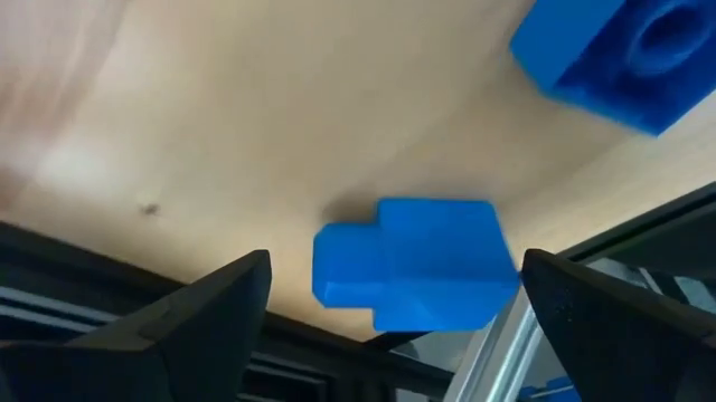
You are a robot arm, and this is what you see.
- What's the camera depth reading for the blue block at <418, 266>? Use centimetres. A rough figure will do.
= 10
